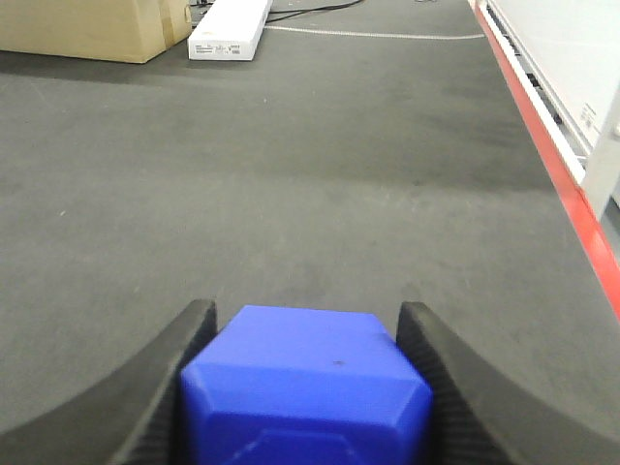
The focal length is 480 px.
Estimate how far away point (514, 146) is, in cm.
75.1
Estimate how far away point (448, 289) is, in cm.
48.8
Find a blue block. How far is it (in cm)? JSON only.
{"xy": [300, 387], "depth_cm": 8.8}
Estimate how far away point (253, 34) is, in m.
1.093
